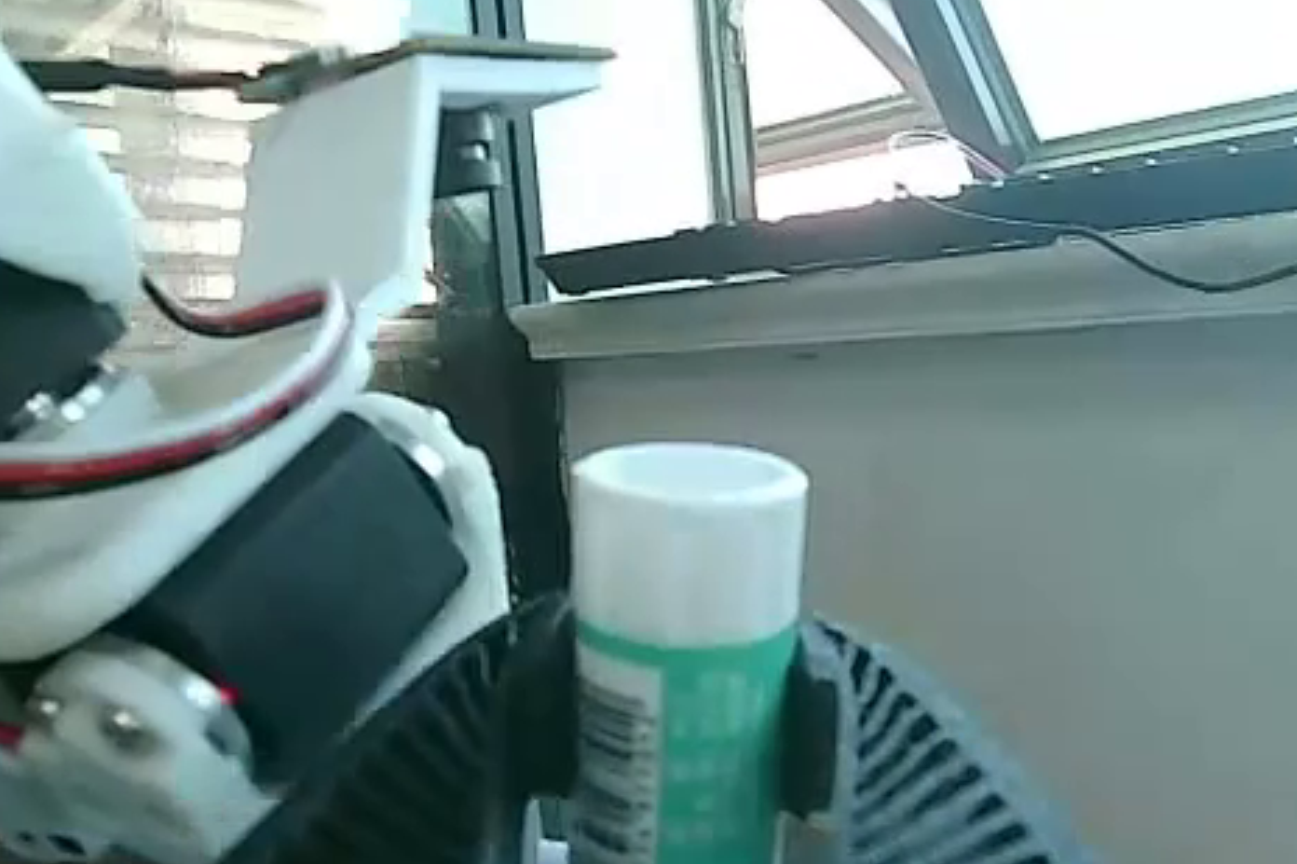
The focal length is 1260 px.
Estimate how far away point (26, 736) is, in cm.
11.6
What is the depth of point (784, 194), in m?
1.40
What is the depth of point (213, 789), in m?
0.11
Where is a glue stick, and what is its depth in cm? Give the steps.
Pixel: (691, 529)
Endpoints: (580, 755), (779, 758)
Size in the image = √((779 − 580)² + (758 − 755)²) = 199 px
Real size ≈ 1.8 cm
Distance = focal length × real size ÷ size in the image = 1260 × 1.8 ÷ 199 = 11.4 cm
